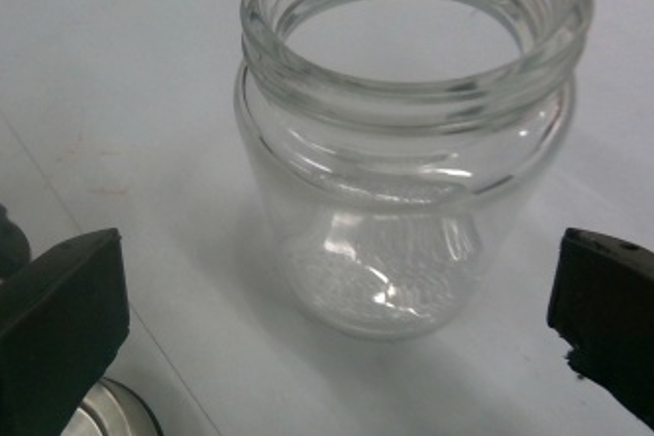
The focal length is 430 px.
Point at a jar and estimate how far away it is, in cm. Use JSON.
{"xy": [397, 163], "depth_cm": 17.8}
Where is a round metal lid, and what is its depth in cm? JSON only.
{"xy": [112, 429], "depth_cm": 12.2}
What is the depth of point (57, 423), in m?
0.064
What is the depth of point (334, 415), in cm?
13.2
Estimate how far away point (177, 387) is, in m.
0.142
